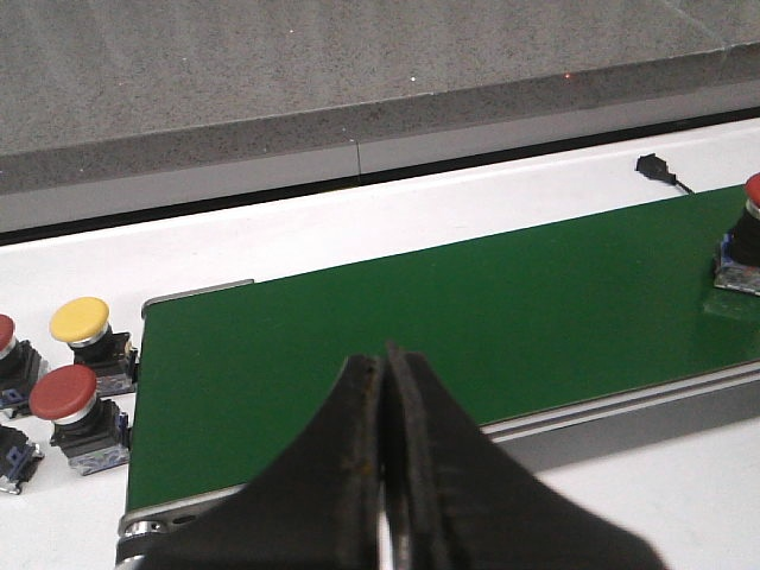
How wide does the hand have to open to take the yellow button near <80, 320>? A rough figure will do. Answer: roughly 0.04 m
Based on this photo, what's the distance between the red button near <64, 391> and the yellow button near <80, 320>? A rough figure will do. Answer: roughly 0.06 m
